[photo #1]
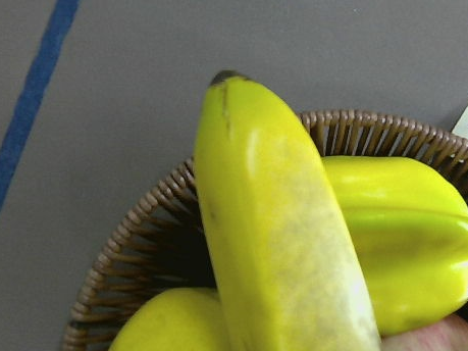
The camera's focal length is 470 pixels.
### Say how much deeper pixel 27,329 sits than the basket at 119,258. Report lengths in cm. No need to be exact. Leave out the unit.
4

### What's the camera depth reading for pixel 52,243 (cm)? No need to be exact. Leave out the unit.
23

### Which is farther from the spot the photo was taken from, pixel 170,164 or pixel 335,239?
pixel 170,164

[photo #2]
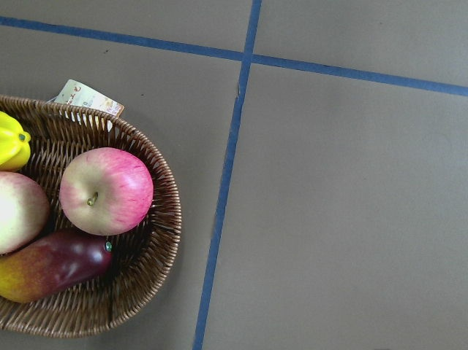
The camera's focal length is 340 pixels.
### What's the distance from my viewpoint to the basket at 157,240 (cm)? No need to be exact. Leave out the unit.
35

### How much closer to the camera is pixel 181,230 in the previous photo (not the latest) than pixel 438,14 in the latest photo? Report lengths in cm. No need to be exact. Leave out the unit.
17

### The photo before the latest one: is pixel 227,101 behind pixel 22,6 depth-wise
no

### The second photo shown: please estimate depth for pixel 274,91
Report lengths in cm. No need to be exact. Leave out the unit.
37

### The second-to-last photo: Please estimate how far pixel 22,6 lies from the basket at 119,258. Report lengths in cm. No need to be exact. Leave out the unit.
13

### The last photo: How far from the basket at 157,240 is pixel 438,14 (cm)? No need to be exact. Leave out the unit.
39

